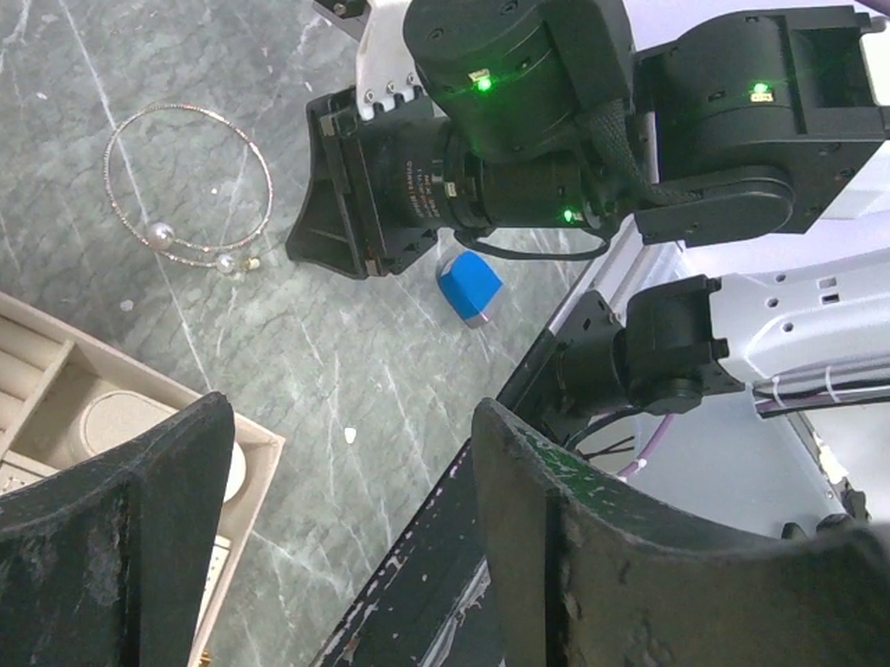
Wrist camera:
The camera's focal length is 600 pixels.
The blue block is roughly 4.6 centimeters across.
